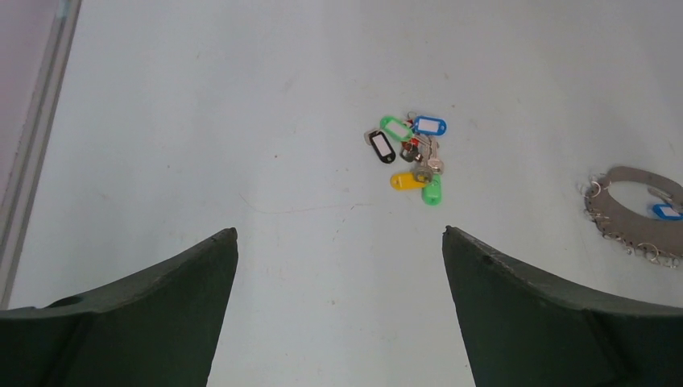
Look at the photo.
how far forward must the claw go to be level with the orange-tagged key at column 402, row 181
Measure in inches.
Close to 8.6 in.
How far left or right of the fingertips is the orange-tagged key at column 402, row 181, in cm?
Close to 7.7 cm to the right.
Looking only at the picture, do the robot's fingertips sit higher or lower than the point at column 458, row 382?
In the picture, the robot's fingertips appear higher than the point at column 458, row 382.
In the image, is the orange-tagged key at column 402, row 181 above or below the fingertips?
In the image, the orange-tagged key at column 402, row 181 is above the fingertips.
